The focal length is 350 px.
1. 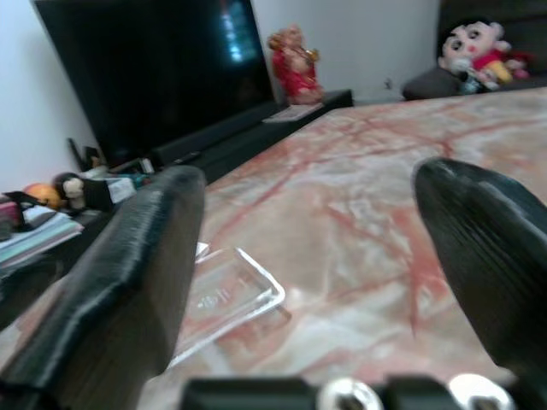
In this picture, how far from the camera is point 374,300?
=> about 0.270 m
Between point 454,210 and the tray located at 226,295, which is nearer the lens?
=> point 454,210
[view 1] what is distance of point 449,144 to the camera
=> about 0.509 m
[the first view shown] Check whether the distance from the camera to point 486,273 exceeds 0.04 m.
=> yes
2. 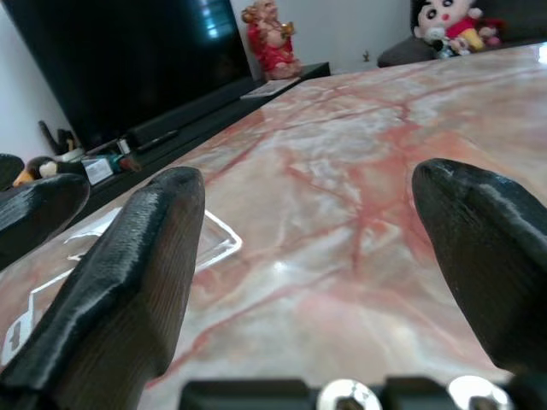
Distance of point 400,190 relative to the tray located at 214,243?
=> about 0.186 m
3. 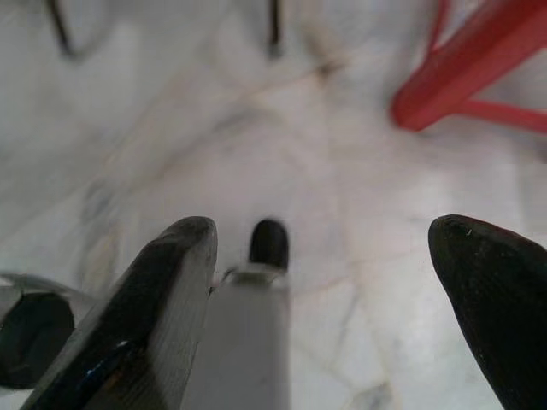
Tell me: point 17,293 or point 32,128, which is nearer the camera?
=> point 17,293
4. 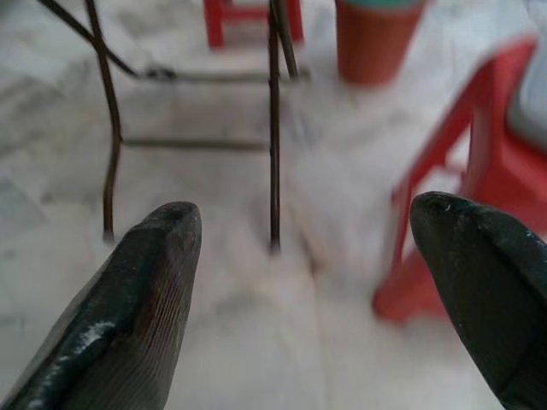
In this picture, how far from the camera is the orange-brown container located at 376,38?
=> about 0.853 m
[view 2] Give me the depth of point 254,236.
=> about 0.331 m
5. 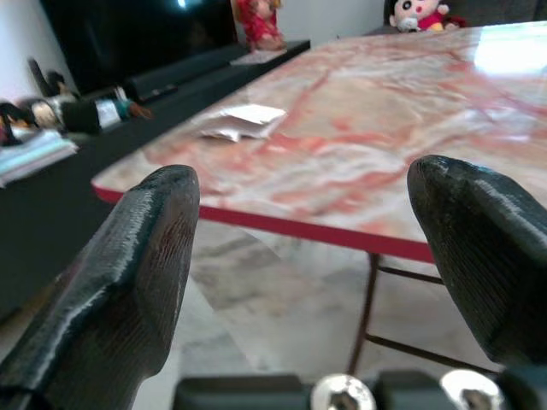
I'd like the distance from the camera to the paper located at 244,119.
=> about 0.436 m
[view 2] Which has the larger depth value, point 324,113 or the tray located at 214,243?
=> point 324,113
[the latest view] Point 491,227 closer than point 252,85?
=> yes
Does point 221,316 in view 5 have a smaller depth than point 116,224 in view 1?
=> no
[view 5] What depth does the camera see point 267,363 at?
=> about 0.945 m
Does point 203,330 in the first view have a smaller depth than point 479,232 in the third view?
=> no
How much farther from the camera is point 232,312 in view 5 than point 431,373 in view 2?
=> 0.937 m
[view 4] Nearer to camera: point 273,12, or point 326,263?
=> point 273,12
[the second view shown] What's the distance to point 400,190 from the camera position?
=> about 0.332 m
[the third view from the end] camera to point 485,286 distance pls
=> about 0.077 m
